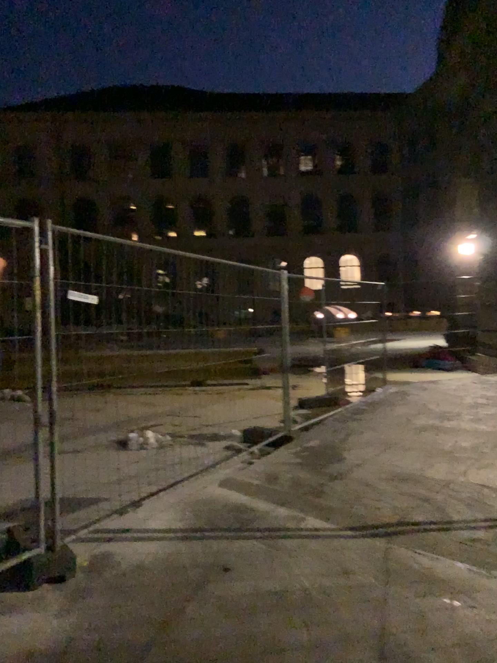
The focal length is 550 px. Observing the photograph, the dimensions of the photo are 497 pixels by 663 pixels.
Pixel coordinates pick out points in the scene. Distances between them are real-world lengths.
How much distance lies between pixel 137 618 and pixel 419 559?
5.35ft

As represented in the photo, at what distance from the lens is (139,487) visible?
3.81 metres

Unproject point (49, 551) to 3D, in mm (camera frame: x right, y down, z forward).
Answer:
(-1076, 1234, 2994)

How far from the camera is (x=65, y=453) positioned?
125 inches

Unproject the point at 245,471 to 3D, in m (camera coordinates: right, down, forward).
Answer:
(-0.01, 1.29, 4.83)

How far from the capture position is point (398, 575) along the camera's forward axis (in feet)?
9.91

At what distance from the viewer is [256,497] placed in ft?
14.1

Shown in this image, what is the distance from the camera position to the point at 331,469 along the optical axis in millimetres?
4883

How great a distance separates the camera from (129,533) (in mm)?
3590

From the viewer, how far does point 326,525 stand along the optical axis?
12.3 ft

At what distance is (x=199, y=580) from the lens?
300cm

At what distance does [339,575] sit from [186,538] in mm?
1029

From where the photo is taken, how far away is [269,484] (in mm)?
4574

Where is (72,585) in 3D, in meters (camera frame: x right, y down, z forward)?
(-0.93, 1.39, 2.93)
